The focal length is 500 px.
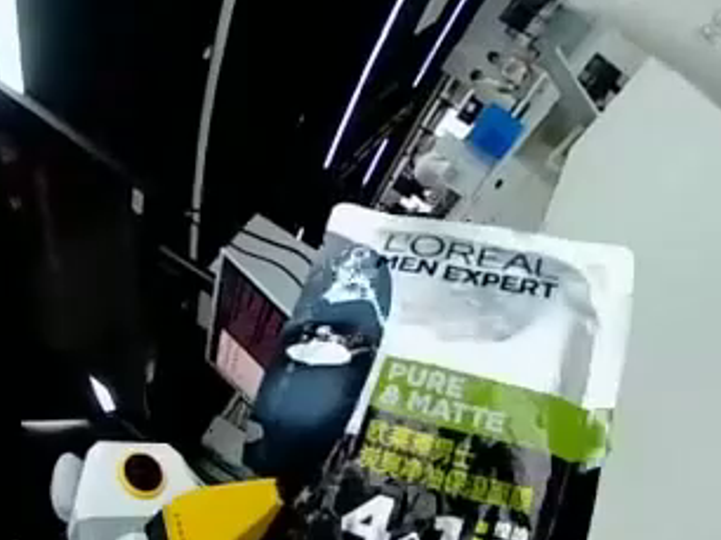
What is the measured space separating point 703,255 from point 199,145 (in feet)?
12.736

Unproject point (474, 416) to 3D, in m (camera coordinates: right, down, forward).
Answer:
(0.029, 0.036, 0.117)

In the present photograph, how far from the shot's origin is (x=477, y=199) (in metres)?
2.901

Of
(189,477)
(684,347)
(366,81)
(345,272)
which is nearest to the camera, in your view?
(345,272)

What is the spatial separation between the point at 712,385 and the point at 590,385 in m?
0.176

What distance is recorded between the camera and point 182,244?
4421mm

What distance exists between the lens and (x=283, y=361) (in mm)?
162

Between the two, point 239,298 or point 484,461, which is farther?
point 239,298

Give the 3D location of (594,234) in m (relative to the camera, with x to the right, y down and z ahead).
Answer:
(0.292, -0.054, 0.577)

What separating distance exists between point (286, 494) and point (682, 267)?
0.343 meters

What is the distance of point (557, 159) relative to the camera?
2.629 metres

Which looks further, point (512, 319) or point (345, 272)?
point (345, 272)

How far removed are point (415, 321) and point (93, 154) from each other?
0.463 meters

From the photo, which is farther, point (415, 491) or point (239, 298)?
point (239, 298)

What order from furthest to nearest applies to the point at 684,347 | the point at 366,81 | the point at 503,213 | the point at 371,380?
the point at 366,81 > the point at 503,213 > the point at 684,347 > the point at 371,380

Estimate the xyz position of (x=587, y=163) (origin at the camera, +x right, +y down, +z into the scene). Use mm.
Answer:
(411, -212, 839)

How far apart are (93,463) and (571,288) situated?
0.774 feet

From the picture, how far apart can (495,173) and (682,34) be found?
281.1 cm

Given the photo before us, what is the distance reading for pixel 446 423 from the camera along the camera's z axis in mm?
119

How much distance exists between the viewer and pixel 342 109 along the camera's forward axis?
17.623 ft

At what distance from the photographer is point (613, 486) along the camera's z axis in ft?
0.815

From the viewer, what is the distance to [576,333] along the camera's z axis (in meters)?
0.121

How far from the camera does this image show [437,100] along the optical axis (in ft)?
19.429
